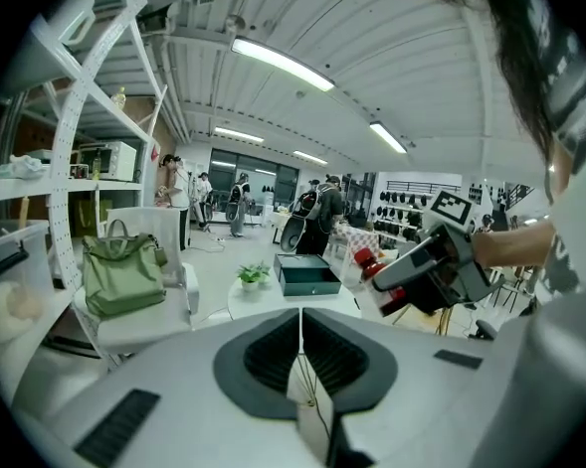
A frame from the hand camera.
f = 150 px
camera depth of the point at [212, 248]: 2.52 m
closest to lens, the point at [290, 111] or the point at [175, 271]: The point at [175, 271]
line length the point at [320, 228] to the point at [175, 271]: 1.47 m
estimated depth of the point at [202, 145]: 3.75 m
